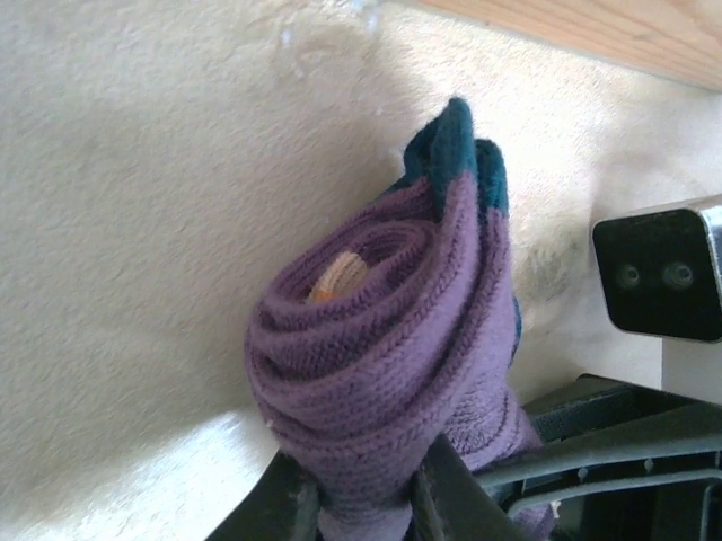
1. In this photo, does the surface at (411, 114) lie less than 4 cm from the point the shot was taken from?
No
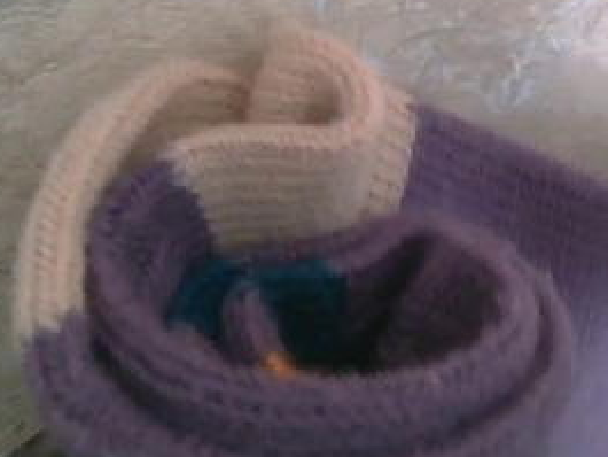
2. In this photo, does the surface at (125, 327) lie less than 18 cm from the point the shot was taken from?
Yes
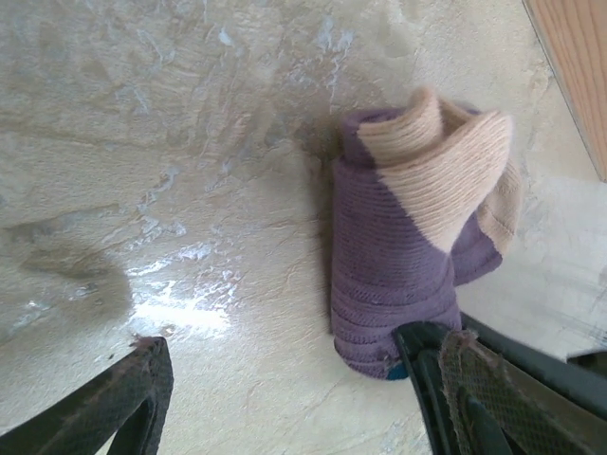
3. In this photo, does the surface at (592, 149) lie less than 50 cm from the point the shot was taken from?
Yes
